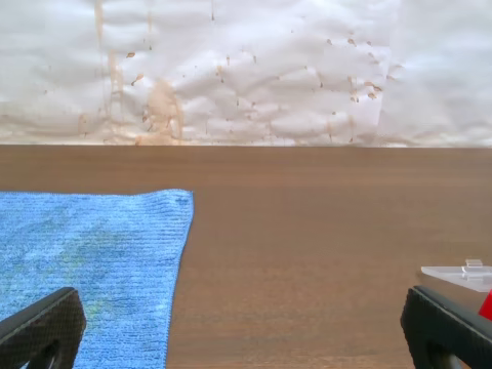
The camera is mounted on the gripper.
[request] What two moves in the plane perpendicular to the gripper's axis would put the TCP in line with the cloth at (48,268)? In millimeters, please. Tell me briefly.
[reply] Move 203 mm left and 153 mm down.
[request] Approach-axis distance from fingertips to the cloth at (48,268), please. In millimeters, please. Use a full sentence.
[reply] Projected onto the approach axis, the distance from the fingertips to the cloth at (48,268) comes to 182 mm.
